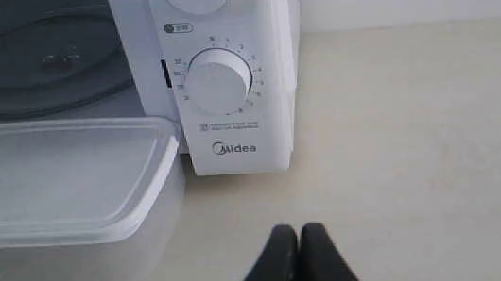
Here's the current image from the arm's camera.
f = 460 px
**How much left-right adjustment before the fingers are lined up with the dials near x=219, y=80? Report lengths in mm. Just the number. Count right as positive.**
-54

**If the end effector travels 400 mm straight along where it's pointed, does it stop short of the container near x=80, y=195? Write 1 for yes and 0 for no.**
0

**Is the container near x=80, y=195 right of the gripper or left of it?**
left

**500 mm forward along the gripper axis — would that still leave it short of the dials near x=219, y=80? Write 1 for yes and 0 for no.**
0

